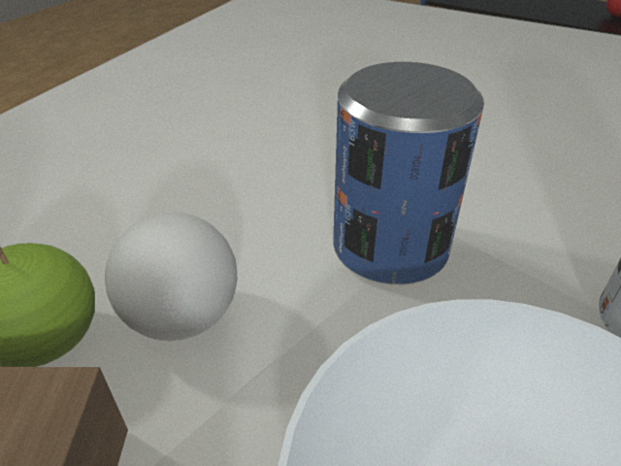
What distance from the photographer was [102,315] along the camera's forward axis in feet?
0.976

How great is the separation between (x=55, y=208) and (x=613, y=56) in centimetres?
57.9

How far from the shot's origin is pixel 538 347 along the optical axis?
0.245 metres

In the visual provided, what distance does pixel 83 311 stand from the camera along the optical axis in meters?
0.259

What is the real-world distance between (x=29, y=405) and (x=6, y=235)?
0.632 ft

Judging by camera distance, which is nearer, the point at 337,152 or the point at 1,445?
the point at 1,445

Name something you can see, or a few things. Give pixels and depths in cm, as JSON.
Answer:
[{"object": "ball", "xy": [171, 276], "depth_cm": 24.2}]

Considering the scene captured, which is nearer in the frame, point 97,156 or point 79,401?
point 79,401

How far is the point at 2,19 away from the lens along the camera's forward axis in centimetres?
246.3

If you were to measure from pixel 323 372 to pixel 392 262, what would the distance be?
0.096 metres

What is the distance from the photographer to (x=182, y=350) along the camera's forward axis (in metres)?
0.278

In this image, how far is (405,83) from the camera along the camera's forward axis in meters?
0.269

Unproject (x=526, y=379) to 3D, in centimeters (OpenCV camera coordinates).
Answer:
(10.1, 6.8, 24.5)

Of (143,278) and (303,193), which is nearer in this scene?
(143,278)

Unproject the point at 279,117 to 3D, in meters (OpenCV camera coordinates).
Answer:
(-0.028, -0.104, 0.472)

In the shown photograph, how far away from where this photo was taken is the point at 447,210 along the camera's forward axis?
0.280m

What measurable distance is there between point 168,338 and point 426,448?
5.19 inches

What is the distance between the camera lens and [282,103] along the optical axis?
0.494 metres
